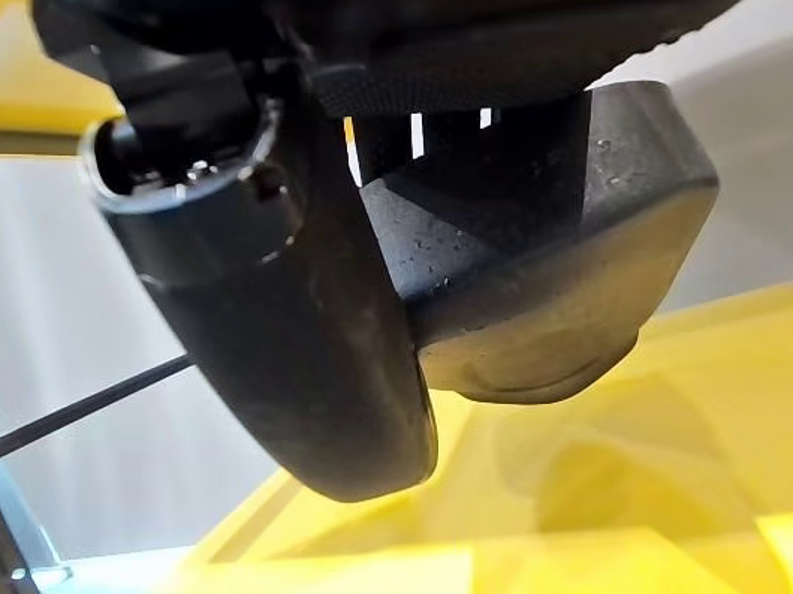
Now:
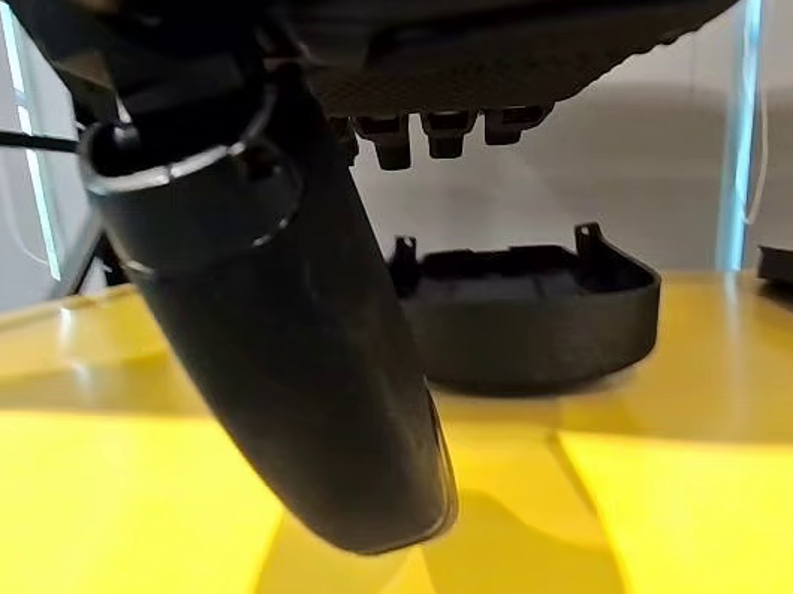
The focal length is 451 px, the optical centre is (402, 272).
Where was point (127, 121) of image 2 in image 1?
on the gripper
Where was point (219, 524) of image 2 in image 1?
out of view
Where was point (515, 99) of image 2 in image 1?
on the gripper
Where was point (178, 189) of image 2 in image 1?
on the gripper
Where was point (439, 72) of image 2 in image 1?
on the gripper
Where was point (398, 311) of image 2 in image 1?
on the gripper
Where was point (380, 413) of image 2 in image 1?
on the gripper
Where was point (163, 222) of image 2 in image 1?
on the gripper
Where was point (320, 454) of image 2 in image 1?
on the gripper
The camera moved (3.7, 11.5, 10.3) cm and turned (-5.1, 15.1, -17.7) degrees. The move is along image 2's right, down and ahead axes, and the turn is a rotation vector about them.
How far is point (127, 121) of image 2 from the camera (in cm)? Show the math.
Match in image 1: it moves with the camera, so can't triangulate
Estimated depth ≈ 5.3 cm
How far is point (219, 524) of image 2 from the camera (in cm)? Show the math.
Match in image 1: out of view, so can't triangulate
Estimated depth ≈ 12.7 cm
